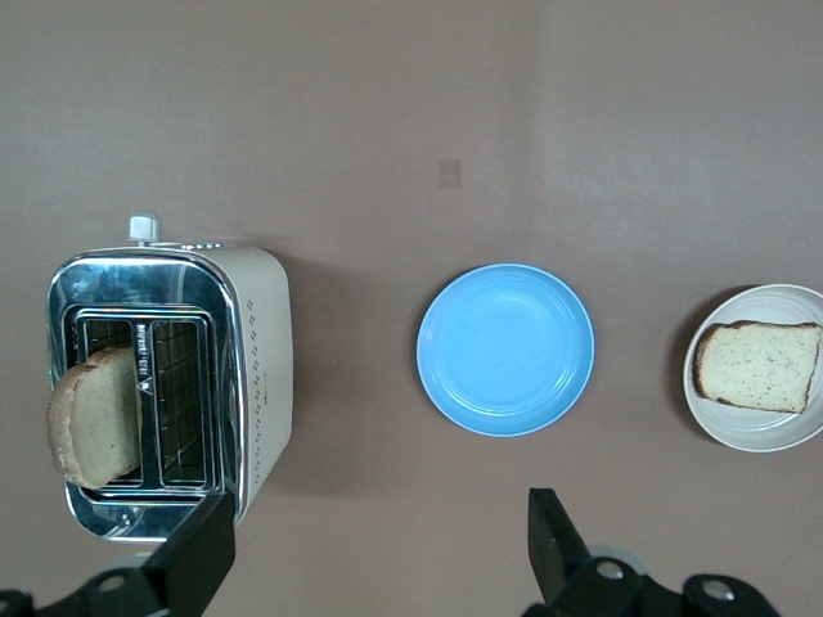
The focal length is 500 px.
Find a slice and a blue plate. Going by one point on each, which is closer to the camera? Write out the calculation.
Slice: pixel (93, 418), depth ≈ 37.6 cm
Blue plate: pixel (507, 337), depth ≈ 56.9 cm
Depths: 37.6 < 56.9
Closer: slice
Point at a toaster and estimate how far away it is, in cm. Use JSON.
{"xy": [201, 314], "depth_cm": 38.5}
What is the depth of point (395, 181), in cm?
54.7
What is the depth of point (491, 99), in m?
0.53
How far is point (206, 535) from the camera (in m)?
0.13
